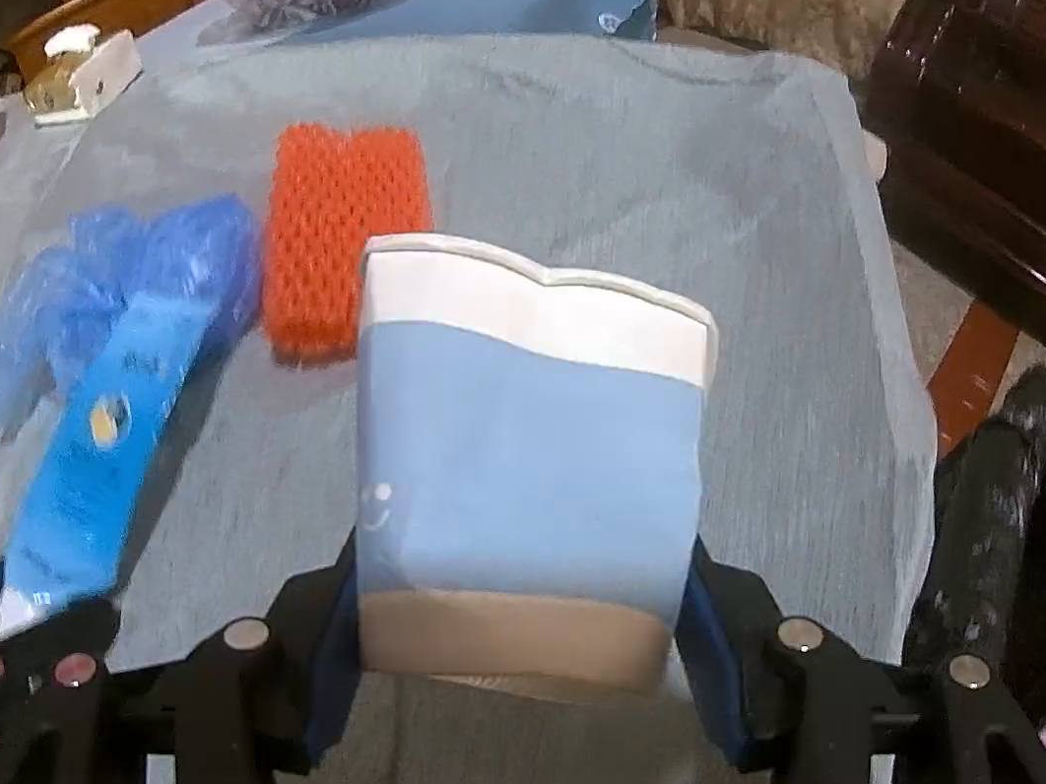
Operator: Compute the position of the squashed blue-and-white paper cup relative to the camera in m. Axis convention: x right, y down, z forward.
Robot: (0.001, 0.013, 0.093)
